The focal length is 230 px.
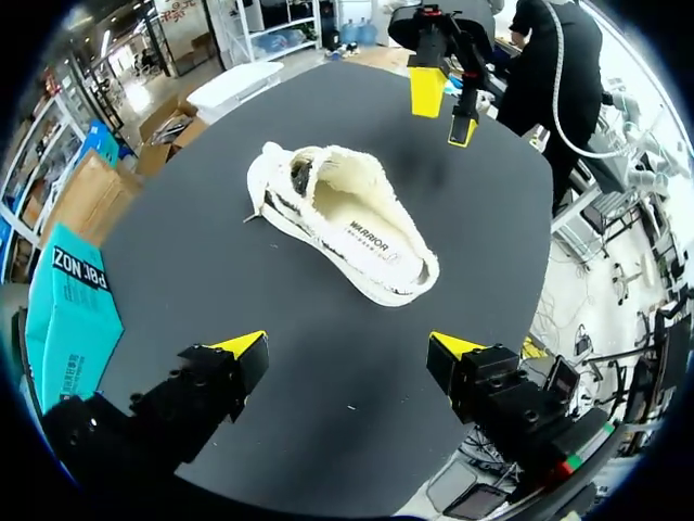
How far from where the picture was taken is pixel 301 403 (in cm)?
19.9

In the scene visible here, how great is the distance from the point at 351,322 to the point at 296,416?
0.397 ft

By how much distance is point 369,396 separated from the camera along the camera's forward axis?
0.669 feet

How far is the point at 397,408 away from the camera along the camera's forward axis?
19.8cm

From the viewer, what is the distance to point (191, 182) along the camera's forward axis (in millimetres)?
317

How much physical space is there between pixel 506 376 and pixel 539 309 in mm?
1438

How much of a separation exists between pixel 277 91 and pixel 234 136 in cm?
18.6

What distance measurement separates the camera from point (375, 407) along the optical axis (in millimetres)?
199

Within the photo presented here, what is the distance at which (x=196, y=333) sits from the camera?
8.77 inches

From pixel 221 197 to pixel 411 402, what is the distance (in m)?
0.369

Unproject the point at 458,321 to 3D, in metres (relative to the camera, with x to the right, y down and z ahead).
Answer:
(0.125, 0.076, 0.234)

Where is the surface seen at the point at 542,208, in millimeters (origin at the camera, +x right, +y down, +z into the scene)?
(355, -85, 303)

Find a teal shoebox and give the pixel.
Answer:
(71, 314)

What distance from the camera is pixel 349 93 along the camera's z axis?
416mm

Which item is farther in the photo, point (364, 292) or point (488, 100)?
point (488, 100)

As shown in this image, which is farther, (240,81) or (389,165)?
(240,81)

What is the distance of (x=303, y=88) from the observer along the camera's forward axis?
433 mm
